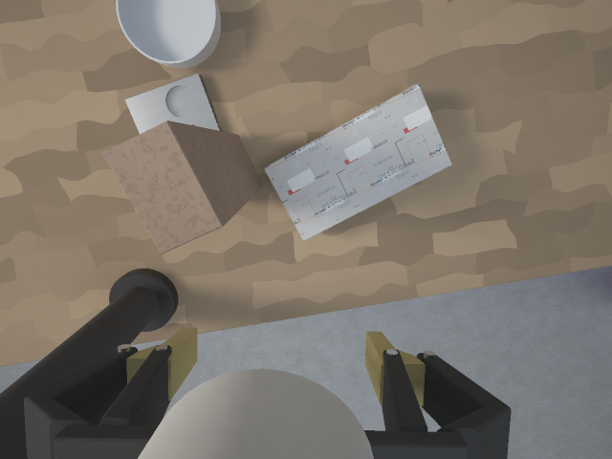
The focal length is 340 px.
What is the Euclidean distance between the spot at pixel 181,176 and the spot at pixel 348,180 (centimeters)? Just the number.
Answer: 22.7
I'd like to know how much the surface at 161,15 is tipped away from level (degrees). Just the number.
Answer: 0
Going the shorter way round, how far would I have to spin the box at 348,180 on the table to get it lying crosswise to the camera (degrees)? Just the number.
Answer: 28
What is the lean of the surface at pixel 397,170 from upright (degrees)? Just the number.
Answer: 90
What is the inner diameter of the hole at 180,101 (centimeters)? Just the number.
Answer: 3.7
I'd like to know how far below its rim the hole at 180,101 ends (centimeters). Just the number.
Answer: 0.5
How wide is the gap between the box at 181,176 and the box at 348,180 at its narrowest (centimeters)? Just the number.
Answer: 1.7
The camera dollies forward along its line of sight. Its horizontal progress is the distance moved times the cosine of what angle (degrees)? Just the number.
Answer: 76
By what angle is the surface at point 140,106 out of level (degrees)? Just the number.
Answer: 0
